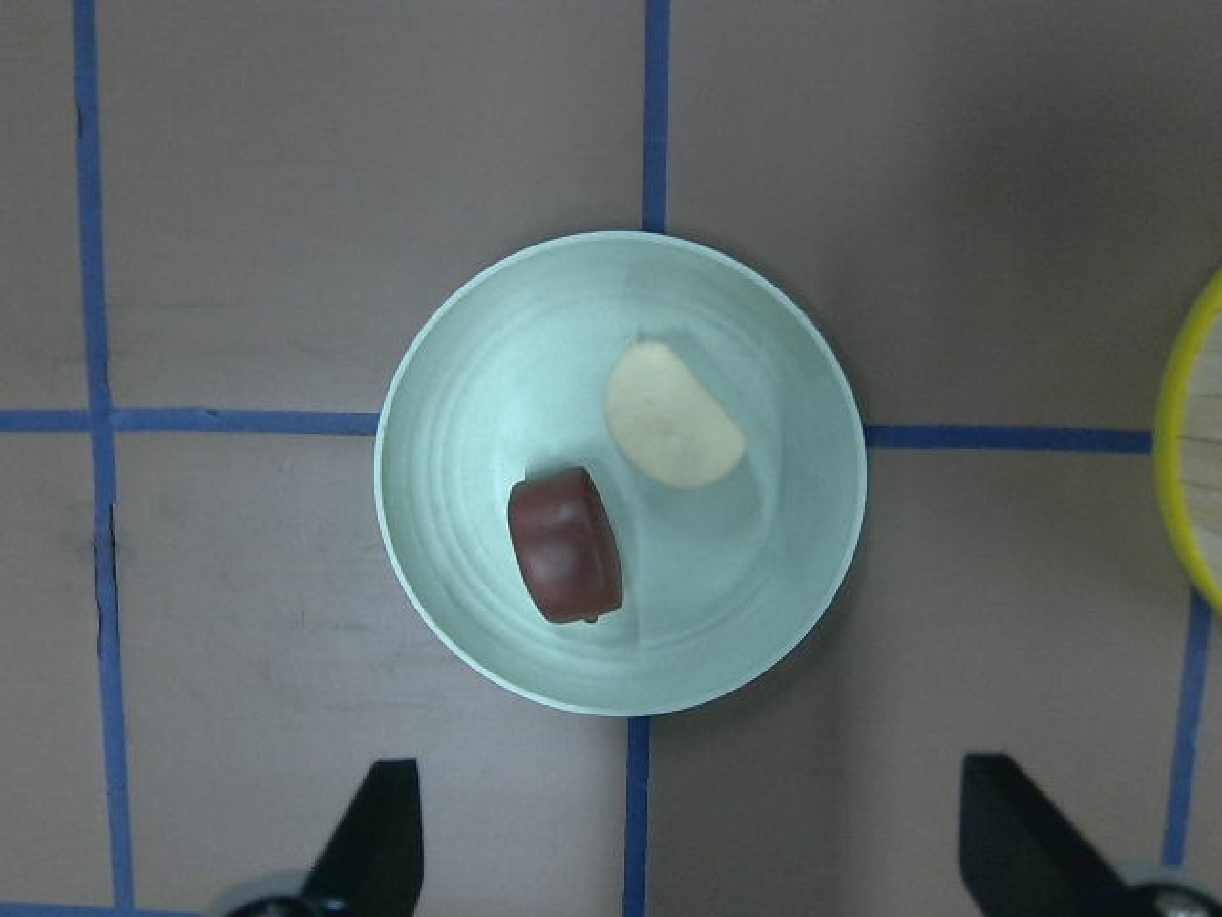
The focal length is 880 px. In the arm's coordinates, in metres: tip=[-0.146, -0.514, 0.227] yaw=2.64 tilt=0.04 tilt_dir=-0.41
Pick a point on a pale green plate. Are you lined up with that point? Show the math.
Pale green plate: at (736, 564)
Spot straight below the gripper: (667, 536)
Offset right in the image: about 0.030 m
Offset up in the image: about -0.013 m
Image right, in the arm's axes = (cos(yaw), sin(yaw)) = (cos(2.64), sin(2.64)) = (-0.877, 0.481)
Image up, in the arm's axes = (-sin(yaw), cos(yaw)) = (-0.481, -0.877)
Move = offset right * image right + offset up * image up = 0.030 * (-0.877, 0.481) + (-0.013) * (-0.481, -0.877) = (-0.020, 0.026) m
Target = tip + move = (-0.146, -0.514) + (-0.020, 0.026) = (-0.166, -0.488) m
Distance to move = sqrt((-0.020)^2 + 0.026^2) = 0.033 m
Lined up (within 0.02 m)? 0.033 >= 0.02, so no
